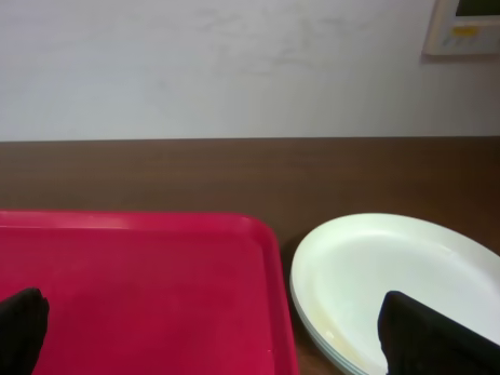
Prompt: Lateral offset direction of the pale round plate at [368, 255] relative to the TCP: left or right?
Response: Right

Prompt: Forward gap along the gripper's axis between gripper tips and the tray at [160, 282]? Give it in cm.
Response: 18.4 cm

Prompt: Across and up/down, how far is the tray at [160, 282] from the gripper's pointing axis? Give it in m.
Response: 0.048 m left, then 0.152 m down

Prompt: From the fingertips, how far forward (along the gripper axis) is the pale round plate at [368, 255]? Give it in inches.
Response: 8.1 in

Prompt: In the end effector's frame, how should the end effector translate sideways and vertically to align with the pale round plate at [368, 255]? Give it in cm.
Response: 15.2 cm right, then 13.7 cm down

